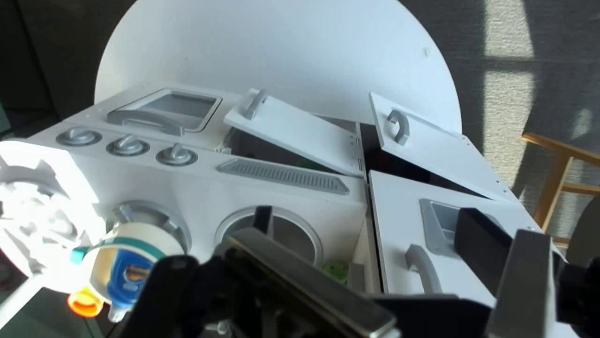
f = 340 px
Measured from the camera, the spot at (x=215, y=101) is 73.3 cm away.
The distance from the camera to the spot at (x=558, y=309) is 8.2 cm.
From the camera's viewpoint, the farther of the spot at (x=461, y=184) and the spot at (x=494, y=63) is the spot at (x=494, y=63).
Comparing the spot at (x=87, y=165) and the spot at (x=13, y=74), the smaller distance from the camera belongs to the spot at (x=87, y=165).
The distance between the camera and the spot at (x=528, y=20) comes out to 136.2 cm.
